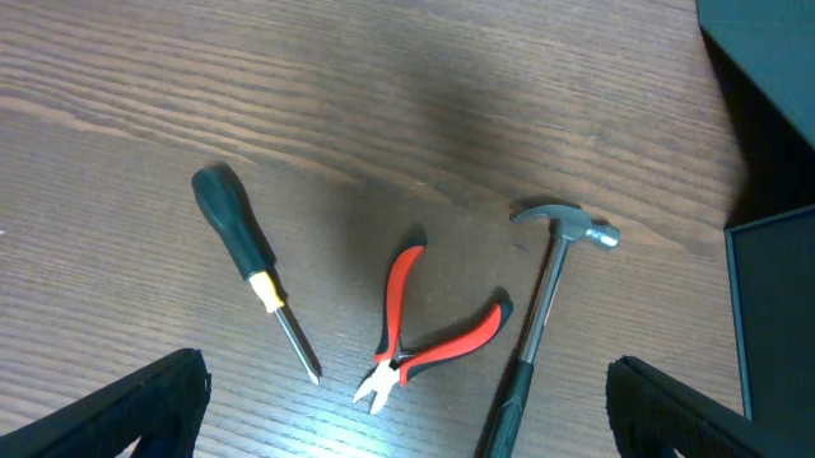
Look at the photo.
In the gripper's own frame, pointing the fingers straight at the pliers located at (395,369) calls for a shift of 0.8 cm to the left and 11.0 cm down.
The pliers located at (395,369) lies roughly 15.7 cm from the fingertips.
